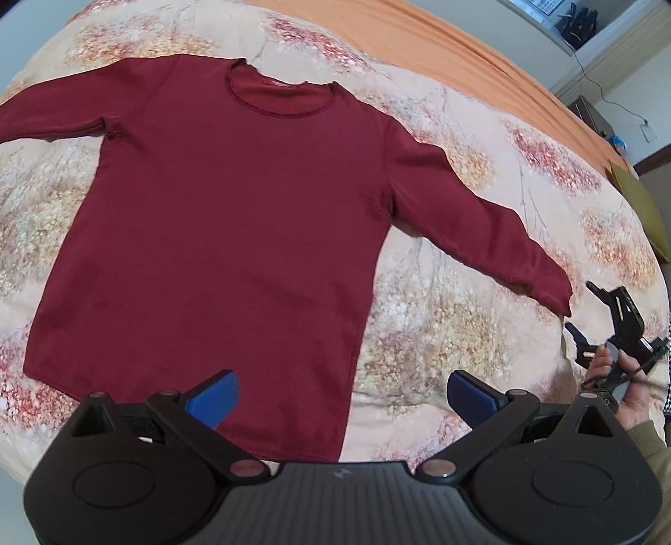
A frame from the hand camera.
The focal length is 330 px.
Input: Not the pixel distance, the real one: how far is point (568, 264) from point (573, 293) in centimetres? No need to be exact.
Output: 6 cm
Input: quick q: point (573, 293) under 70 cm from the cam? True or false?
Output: true
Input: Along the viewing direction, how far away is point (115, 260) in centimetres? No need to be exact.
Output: 31 cm
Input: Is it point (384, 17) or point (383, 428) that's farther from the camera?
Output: point (384, 17)
